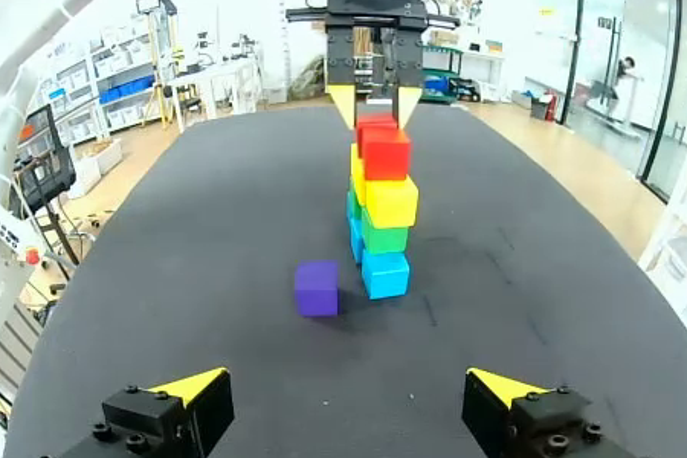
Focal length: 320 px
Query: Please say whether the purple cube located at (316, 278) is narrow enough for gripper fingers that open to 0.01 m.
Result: No.
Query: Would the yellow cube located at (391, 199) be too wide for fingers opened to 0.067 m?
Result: No.
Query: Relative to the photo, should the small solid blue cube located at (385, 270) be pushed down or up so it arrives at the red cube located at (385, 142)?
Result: Up.
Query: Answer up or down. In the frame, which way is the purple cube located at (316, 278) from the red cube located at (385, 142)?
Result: Down.
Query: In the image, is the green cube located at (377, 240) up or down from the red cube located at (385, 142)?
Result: Down.
